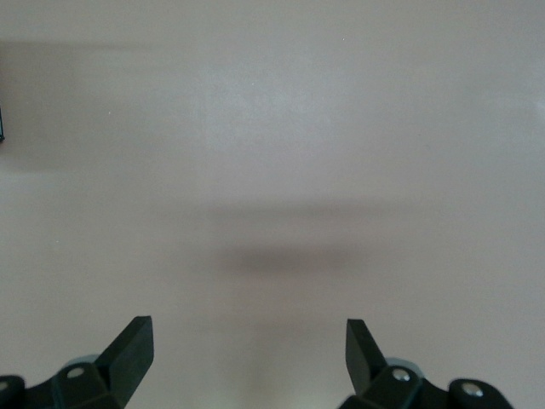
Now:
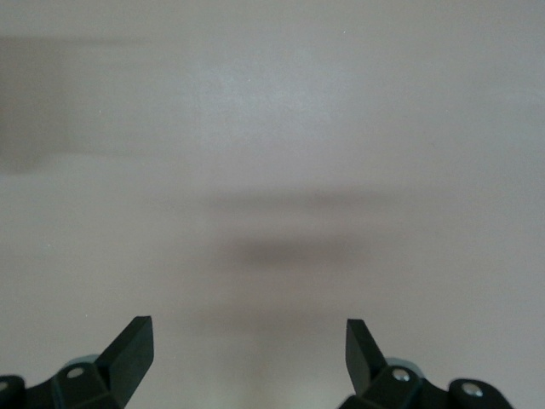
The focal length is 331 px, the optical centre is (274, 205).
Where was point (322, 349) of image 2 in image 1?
[322, 347]
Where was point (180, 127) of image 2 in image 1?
[186, 128]
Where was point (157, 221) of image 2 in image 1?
[162, 220]
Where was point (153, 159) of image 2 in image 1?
[159, 159]
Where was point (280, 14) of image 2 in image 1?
[283, 22]
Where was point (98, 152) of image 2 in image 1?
[106, 152]
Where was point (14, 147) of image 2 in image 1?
[25, 147]
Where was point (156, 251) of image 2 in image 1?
[160, 249]
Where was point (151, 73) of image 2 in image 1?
[159, 77]
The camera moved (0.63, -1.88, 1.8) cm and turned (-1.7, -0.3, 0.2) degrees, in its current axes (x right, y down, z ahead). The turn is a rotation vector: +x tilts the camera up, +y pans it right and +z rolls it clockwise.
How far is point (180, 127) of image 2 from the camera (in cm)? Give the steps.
Same point in image 1: (186, 128)
Lens distortion: small
Without the rotation = (186, 128) rotated by (1.7, 0.3, -0.2) degrees = (187, 118)
Parallax in y = 118 − 127 = -9 px, too small to triangulate
Estimated depth ≈ 51.9 cm
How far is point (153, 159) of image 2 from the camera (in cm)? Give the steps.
Same point in image 1: (159, 159)
Lens distortion: small
Without the rotation = (159, 159) rotated by (1.7, 0.3, -0.2) degrees = (160, 149)
Parallax in y = 149 − 159 = -10 px
Pixels from centre = 149 − 205 = -56 px
Depth = (focal length × move down − pixels from centre × move ahead) ÷ parallax = (331 × (-1.88) − (-56) × 1.8) ÷ (-10) = (-622.28 − (-100.8)) ÷ (-10) = -521.48 ÷ (-10) = 52.1 cm
